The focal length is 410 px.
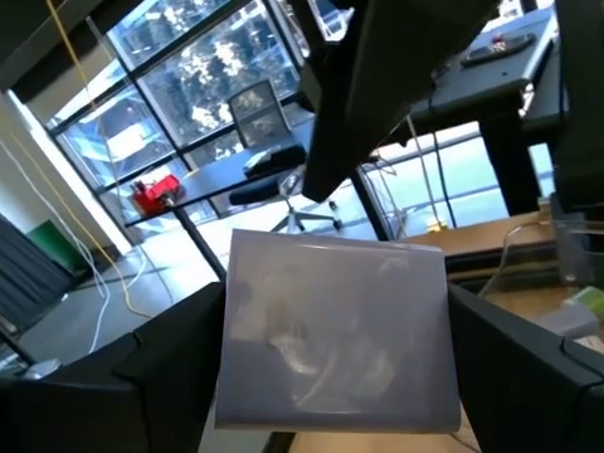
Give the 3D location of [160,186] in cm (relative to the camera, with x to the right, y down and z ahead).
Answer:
(-87.9, -24.6, 250.5)

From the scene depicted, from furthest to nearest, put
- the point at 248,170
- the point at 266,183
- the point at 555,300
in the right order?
1. the point at 266,183
2. the point at 248,170
3. the point at 555,300

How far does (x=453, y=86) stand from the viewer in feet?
2.909

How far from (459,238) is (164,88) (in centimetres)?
394.0

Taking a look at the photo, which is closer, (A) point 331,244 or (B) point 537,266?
(A) point 331,244

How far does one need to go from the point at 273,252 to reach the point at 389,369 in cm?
3.7

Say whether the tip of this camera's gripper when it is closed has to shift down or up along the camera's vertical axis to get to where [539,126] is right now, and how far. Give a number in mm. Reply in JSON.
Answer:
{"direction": "up", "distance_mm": 204}

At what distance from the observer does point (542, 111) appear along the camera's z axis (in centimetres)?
76.1

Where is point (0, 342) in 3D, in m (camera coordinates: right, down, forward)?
(-2.427, 0.936, 3.181)

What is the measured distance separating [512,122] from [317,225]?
2329 millimetres

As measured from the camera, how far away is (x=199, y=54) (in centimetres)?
367.5

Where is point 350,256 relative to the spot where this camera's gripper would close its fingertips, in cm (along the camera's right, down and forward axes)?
(0.4, -1.3, -1.0)

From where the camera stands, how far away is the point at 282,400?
0.278 feet

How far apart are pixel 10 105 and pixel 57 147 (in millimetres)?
645

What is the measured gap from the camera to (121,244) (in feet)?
16.772

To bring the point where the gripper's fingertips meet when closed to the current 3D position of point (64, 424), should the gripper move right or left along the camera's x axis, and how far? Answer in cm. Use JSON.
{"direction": "left", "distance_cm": 3.3}

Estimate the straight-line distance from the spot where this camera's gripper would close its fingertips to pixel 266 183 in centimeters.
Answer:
262.7

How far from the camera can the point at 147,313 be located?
319.1 cm

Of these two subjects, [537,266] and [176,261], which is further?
[176,261]

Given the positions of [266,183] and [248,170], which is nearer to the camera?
[248,170]

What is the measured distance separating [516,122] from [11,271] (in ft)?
16.340

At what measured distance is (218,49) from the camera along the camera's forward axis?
11.751 feet

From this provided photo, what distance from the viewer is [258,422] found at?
3.26 inches

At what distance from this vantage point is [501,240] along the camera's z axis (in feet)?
1.967

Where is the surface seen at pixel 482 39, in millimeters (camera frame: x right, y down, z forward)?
(463, -481, 1055)

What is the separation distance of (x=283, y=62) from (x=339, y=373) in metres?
3.613

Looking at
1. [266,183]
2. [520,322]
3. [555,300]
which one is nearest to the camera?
[520,322]
